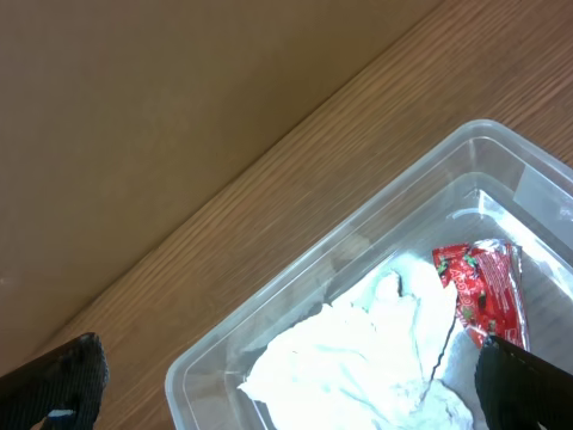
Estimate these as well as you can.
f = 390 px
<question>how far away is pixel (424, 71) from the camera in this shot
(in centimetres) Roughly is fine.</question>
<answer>42 cm.</answer>
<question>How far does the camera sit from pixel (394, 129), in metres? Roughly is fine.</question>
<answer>0.41 m.</answer>
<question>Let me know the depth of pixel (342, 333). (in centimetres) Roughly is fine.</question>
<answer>35 cm.</answer>
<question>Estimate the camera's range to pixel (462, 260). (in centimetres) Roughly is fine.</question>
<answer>31 cm.</answer>
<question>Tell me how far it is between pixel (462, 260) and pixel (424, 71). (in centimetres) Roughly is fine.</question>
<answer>22 cm.</answer>
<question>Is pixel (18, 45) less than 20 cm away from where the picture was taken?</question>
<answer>No.</answer>
